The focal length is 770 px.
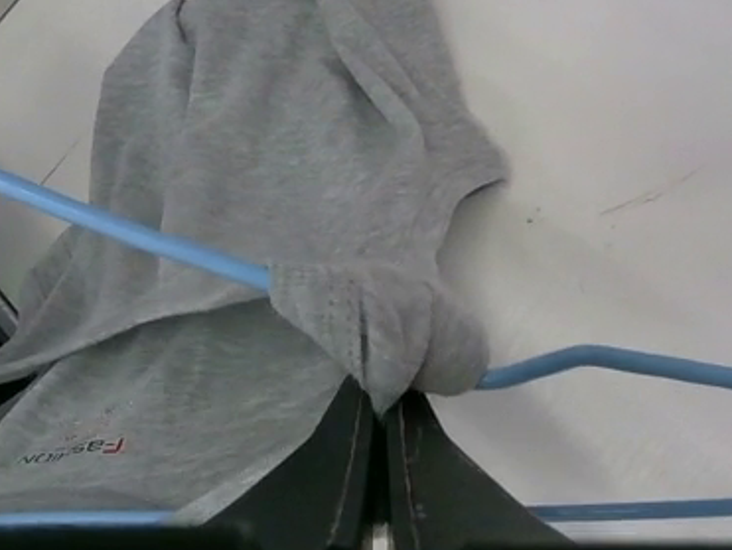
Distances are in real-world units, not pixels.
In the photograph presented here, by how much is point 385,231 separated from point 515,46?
11.8 centimetres

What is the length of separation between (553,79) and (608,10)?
0.043m

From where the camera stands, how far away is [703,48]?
0.338 meters

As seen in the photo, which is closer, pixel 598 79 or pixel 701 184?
pixel 701 184

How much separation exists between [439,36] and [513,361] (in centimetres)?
17.3

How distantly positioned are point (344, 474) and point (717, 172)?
27.4 cm

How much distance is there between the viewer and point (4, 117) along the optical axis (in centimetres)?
49.7

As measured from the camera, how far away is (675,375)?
11.49 inches

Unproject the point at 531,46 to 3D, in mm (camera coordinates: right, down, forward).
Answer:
(80, -110, 371)

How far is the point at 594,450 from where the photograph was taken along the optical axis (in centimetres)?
29.2

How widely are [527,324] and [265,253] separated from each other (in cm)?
12.3

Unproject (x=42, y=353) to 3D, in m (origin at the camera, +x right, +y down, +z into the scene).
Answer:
(-0.163, 0.040, 0.389)

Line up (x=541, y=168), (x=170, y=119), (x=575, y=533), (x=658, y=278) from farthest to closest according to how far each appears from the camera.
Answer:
1. (x=170, y=119)
2. (x=541, y=168)
3. (x=658, y=278)
4. (x=575, y=533)

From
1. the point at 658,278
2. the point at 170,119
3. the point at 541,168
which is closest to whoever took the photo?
the point at 658,278

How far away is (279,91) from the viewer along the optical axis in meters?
0.396

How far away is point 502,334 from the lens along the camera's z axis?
1.062 ft

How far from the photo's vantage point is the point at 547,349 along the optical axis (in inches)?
12.36

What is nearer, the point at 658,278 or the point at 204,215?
the point at 658,278

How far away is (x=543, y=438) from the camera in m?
0.301

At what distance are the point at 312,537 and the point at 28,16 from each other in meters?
0.541

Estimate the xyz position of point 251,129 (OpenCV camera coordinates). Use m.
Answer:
(-0.057, -0.073, 0.389)

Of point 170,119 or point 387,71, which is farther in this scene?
point 170,119

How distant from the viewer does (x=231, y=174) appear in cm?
37.9
